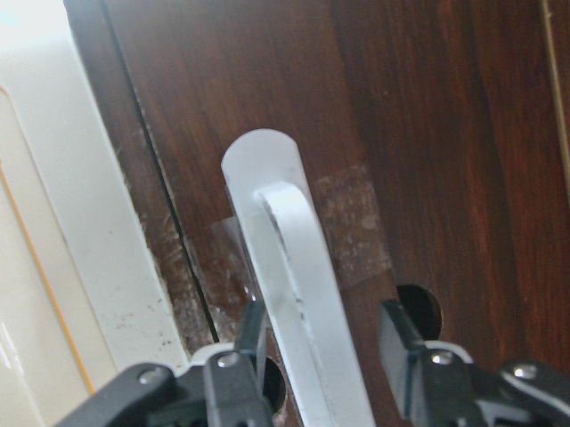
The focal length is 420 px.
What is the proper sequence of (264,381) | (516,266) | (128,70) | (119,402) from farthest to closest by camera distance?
1. (516,266)
2. (264,381)
3. (128,70)
4. (119,402)

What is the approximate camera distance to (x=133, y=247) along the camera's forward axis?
0.526ft

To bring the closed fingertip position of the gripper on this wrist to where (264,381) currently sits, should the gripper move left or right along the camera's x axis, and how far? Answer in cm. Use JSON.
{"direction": "left", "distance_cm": 2.3}

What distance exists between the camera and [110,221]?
157 mm

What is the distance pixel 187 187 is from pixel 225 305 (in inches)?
1.90

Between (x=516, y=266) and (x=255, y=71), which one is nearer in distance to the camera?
(x=255, y=71)

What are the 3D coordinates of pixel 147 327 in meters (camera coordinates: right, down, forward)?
(-0.058, 0.046, 0.166)

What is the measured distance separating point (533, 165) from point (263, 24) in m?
0.14

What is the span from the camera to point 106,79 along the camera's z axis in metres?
0.14

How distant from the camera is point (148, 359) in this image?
0.552ft

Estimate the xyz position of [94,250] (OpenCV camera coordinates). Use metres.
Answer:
(-0.075, 0.015, 0.157)

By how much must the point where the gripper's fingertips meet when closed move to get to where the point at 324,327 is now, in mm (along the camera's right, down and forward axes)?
(-1, -1, -25)

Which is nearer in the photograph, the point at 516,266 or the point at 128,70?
the point at 128,70

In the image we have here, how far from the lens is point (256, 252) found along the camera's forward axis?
0.16m

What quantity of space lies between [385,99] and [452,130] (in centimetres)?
3.5

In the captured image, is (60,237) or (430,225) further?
(430,225)

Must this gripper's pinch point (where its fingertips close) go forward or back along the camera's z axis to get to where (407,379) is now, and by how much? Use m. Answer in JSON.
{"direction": "back", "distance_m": 0.047}

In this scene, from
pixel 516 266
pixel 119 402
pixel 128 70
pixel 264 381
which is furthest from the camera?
pixel 516 266

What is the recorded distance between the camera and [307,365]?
162 mm

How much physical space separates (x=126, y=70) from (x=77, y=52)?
18 mm

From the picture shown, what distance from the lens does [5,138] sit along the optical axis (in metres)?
0.15

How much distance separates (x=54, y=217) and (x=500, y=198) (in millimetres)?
187

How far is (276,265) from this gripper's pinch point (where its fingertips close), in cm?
2.6

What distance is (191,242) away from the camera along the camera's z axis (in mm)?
157

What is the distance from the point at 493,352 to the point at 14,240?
0.700ft

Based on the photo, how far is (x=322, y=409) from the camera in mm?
165

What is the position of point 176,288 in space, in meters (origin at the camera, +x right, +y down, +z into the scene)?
(-0.044, 0.030, 0.160)
